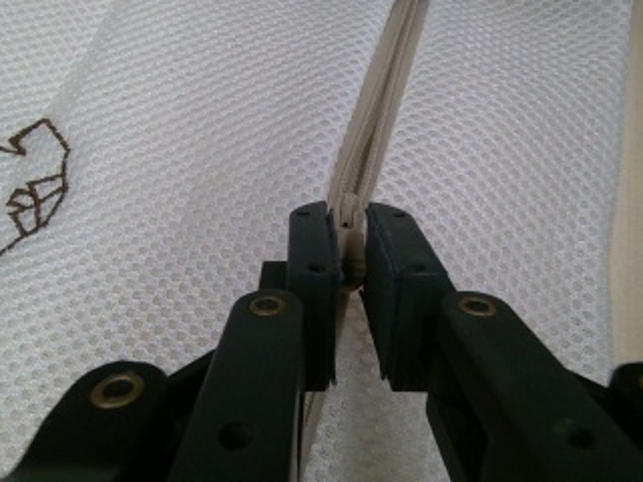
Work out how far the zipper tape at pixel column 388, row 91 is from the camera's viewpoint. 15.4 cm.
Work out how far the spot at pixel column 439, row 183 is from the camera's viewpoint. 14.3 cm.
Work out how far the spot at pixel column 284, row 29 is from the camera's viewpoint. 16.7 cm.
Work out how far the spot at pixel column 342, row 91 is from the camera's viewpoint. 15.7 cm.
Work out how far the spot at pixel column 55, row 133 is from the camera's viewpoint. 15.0 cm.
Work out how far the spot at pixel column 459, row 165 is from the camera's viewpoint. 14.5 cm.
